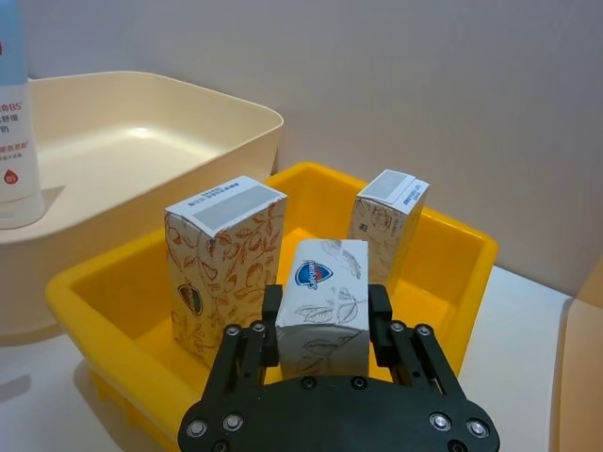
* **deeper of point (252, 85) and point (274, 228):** Point (252, 85).
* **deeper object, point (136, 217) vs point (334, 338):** Point (136, 217).
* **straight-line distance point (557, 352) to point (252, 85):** 405 millimeters.
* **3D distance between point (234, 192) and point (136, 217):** 76 millimeters.
